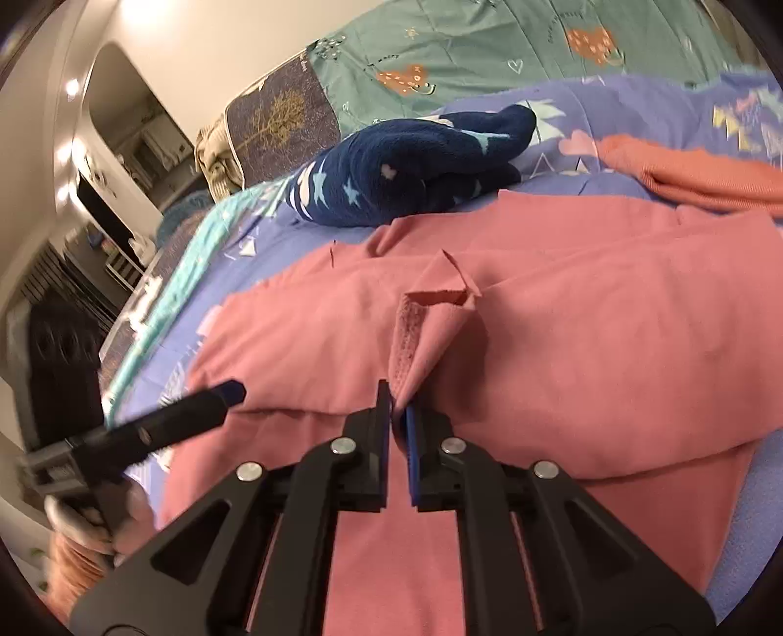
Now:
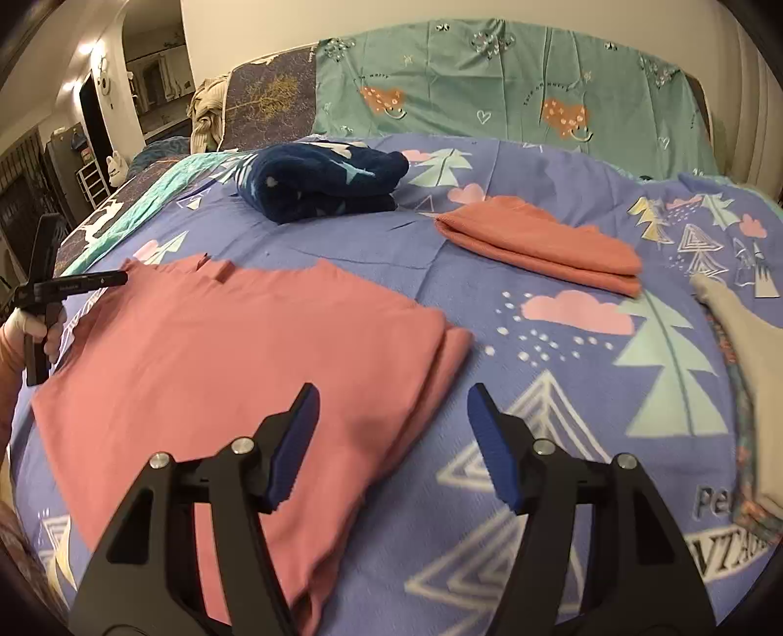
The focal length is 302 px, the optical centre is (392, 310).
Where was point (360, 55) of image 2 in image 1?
[357, 44]
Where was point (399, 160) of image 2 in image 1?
[525, 112]
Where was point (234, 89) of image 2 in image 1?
[235, 126]
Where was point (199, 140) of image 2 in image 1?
[220, 188]
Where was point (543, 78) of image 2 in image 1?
[554, 10]
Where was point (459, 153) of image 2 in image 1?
[539, 103]
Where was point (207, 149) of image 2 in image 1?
[232, 193]
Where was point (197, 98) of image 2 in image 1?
[200, 150]
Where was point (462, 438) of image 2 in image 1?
out of view
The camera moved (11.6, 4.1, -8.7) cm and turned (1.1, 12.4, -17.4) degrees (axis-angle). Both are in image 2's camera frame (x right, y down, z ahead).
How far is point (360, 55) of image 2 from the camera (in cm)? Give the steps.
In image 1: (357, 44)
Lens distortion: too large to triangulate
Depth ~ 78.6 cm
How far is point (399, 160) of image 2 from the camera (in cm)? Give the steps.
In image 1: (525, 112)
Lens distortion: too large to triangulate
Depth ~ 33.7 cm
